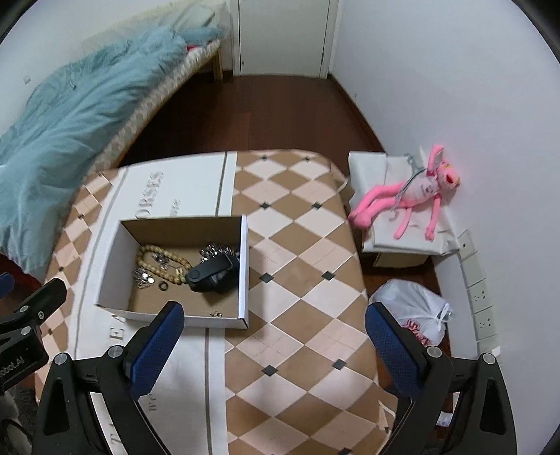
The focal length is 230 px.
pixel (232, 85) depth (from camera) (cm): 168
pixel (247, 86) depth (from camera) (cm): 167
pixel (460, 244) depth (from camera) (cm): 57
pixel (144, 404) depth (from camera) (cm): 18
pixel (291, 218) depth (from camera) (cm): 35
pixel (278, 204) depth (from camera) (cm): 36
